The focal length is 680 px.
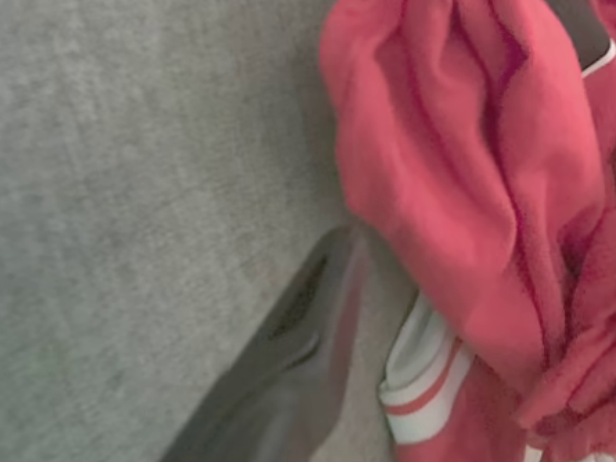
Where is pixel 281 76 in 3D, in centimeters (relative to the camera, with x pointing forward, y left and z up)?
(13.9, 0.5, 3.1)

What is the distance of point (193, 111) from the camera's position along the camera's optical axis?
12.3cm

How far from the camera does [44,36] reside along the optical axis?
0.334 ft

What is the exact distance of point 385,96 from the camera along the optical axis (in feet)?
0.38

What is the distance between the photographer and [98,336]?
0.11 meters

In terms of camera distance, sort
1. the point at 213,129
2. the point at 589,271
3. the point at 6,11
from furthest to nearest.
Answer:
the point at 589,271
the point at 213,129
the point at 6,11

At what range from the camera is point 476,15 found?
0.11 meters

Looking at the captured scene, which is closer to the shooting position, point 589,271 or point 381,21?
point 381,21

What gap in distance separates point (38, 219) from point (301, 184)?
0.05m

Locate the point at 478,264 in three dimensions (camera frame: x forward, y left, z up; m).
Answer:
(0.137, -0.035, -0.007)

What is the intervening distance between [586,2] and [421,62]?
0.06m

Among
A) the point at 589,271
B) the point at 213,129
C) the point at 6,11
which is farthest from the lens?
the point at 589,271

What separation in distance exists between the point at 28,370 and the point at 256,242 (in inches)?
1.78

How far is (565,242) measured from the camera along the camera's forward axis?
0.15 m

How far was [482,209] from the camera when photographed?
0.437 feet

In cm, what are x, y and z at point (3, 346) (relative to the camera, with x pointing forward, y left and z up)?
(10.3, 3.9, -1.5)

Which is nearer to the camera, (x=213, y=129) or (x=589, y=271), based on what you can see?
(x=213, y=129)

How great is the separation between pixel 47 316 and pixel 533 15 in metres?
0.09

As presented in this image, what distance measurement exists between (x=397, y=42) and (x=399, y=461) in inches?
4.41

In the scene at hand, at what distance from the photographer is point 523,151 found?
12.5 cm

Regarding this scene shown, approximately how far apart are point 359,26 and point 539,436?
10.8cm

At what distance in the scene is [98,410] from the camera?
11.5cm
